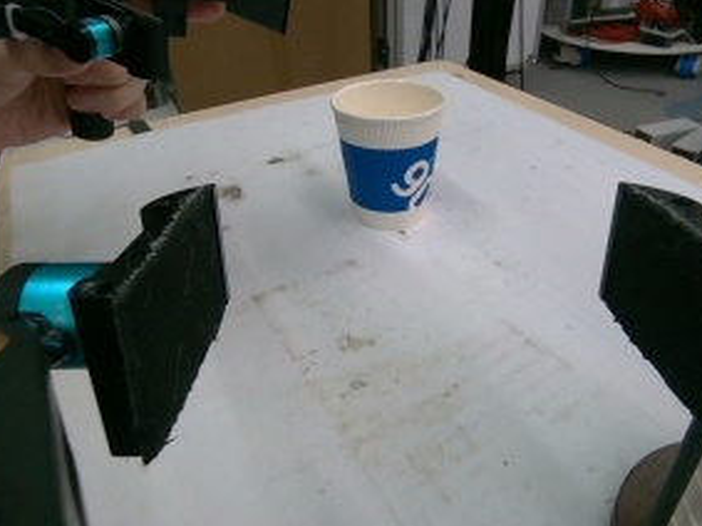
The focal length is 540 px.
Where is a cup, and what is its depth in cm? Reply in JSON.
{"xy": [405, 102], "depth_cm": 40.4}
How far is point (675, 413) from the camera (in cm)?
26.5
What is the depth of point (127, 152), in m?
0.53
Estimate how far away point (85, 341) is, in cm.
7.1
